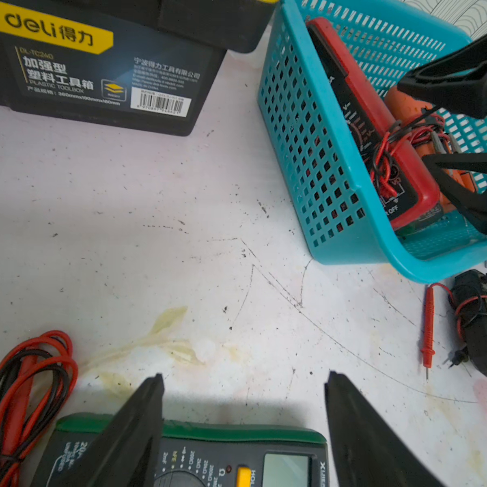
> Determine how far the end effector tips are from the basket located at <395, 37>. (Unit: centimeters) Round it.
39
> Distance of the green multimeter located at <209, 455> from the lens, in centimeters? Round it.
15
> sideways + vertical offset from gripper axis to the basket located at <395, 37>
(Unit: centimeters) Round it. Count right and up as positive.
(17, 14)
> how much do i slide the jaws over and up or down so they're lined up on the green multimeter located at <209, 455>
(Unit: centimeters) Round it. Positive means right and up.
(-2, -8)
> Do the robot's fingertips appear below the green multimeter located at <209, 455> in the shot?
no
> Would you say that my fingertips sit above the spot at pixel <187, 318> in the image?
no
